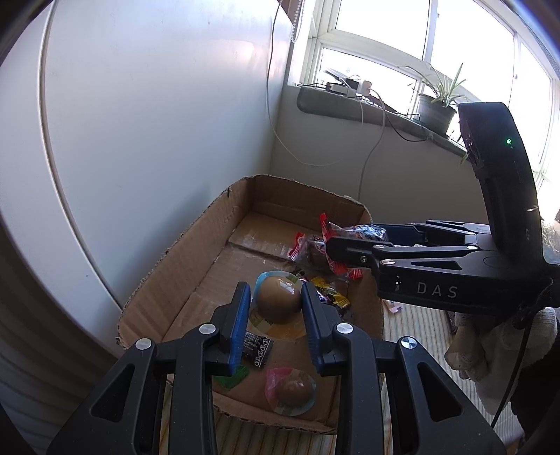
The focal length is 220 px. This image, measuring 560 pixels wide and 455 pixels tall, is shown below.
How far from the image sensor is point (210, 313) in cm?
18.0

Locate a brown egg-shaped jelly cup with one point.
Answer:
(278, 298)

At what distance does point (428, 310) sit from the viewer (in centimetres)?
21.9

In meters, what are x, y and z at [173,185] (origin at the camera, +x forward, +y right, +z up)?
(0.198, -0.103, 0.048)

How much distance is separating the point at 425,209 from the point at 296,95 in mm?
569

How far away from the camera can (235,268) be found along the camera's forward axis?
0.760 ft

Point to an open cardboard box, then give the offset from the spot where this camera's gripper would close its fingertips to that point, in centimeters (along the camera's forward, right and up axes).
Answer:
[196, 259], offset (6.7, -7.6, 0.9)

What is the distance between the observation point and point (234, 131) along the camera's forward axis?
1.021 feet

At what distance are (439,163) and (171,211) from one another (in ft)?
2.44

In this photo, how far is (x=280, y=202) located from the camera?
302 millimetres

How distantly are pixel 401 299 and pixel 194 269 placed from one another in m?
0.18

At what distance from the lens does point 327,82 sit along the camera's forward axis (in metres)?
0.59

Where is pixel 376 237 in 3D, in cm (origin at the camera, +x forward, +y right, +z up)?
(16.4, 8.3, -0.4)

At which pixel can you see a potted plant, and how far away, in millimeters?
(434,109), 460 millimeters

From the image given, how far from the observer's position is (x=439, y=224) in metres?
0.15

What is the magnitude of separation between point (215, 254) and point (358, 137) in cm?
54.4

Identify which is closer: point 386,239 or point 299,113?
point 386,239

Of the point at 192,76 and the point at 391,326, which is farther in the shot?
the point at 391,326

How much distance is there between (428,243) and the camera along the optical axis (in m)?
0.15

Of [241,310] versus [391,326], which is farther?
[391,326]
